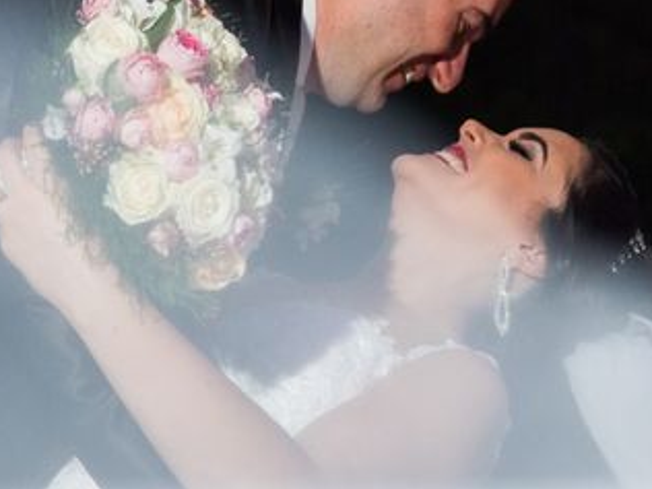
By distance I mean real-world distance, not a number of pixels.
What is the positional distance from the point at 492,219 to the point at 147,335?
1.11 meters

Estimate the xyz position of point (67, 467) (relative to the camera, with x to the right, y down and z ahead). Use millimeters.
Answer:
(-426, 367, 2792)

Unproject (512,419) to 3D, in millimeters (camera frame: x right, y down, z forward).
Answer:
(366, 344, 3353)

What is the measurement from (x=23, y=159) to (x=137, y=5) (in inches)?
10.0

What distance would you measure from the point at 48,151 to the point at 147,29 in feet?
0.67

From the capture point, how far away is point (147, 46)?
87.1 inches

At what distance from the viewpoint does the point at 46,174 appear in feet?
7.27

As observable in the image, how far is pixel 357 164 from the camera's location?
126 inches

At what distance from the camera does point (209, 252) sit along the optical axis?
223 cm

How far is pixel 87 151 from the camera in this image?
217 centimetres

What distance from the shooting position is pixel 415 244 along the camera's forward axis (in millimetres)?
3218

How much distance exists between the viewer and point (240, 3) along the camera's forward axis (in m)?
2.51

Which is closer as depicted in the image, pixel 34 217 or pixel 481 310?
pixel 34 217

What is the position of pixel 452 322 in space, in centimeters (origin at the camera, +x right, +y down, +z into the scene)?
(24, 15, 321)

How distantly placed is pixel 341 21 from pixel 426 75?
0.27 meters

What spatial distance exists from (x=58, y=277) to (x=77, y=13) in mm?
359

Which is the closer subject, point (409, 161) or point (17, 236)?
point (17, 236)

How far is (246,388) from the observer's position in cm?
286

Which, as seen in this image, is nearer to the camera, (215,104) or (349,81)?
(215,104)

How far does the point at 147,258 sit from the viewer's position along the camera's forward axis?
221cm

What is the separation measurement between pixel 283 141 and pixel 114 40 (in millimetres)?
337
